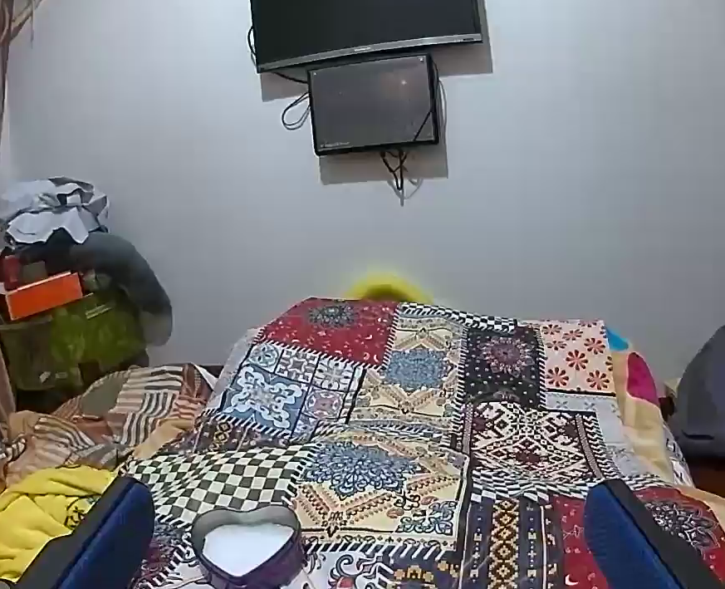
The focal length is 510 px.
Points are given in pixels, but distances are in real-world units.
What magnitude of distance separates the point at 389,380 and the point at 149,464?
43.2cm

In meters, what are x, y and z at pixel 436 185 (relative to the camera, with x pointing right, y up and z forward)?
(0.233, 0.347, 1.597)

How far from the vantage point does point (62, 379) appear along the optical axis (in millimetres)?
1592

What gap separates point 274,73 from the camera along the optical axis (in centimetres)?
162.2

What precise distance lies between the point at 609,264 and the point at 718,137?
1.927ft

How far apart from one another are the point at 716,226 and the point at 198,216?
1811 millimetres

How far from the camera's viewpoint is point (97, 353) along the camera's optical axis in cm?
167.9

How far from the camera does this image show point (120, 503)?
89 mm

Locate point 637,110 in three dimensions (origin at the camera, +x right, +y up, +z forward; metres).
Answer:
(0.848, 0.593, 1.363)

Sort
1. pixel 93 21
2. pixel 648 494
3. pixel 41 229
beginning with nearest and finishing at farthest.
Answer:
pixel 648 494
pixel 41 229
pixel 93 21

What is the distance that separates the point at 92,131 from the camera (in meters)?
1.838

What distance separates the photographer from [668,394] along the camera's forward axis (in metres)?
1.536

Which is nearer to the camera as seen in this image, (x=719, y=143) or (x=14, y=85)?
(x=719, y=143)

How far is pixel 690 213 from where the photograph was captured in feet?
4.585

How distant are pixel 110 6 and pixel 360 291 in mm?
1577

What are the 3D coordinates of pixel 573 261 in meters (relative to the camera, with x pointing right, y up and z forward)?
(0.673, 0.116, 1.547)

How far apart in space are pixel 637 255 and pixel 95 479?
1.581m

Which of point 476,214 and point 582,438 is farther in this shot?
point 476,214

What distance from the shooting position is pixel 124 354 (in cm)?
182.3

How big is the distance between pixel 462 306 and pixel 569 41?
0.943m

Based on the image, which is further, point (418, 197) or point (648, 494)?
point (418, 197)

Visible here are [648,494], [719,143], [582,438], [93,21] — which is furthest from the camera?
[93,21]

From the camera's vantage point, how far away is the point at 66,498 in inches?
23.46
